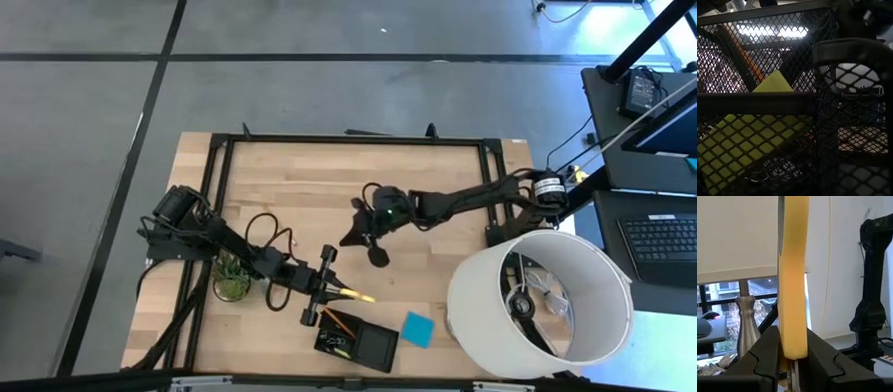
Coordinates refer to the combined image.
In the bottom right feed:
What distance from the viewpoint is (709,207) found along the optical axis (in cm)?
30.3

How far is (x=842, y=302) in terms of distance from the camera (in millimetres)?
3040

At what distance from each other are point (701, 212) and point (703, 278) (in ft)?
0.34

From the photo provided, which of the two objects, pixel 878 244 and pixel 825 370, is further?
pixel 878 244

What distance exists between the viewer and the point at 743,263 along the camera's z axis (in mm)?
299

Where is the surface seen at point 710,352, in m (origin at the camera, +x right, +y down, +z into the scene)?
(-0.333, 0.231, 0.785)

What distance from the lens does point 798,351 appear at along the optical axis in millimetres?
81

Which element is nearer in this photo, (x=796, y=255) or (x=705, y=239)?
(x=796, y=255)

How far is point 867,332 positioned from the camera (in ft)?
2.17

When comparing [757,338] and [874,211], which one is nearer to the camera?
[757,338]

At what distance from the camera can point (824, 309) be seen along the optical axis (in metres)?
2.93

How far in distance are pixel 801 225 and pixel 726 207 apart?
0.27 metres

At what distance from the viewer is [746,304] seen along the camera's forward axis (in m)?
0.40

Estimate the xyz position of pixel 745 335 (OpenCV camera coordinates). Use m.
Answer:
(-0.099, 0.082, 0.407)

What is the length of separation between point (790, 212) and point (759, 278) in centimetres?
23.5

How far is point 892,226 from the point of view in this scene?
1.822 feet

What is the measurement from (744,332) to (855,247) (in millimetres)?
2809

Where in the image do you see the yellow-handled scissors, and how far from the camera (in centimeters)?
(793, 271), 8.6 centimeters
